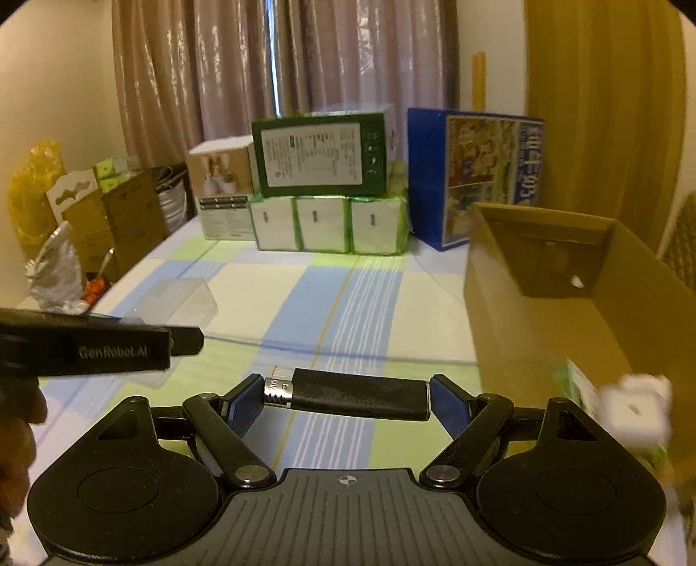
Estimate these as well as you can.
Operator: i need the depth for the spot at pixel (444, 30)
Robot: 0.971 m.
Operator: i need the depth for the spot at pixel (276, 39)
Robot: 1.074 m.
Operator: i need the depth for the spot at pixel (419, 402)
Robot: 0.133 m.
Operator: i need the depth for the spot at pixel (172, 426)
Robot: 0.080 m.
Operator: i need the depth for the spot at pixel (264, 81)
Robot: 1.201 m.
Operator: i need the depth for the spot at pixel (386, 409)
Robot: 0.131 m.
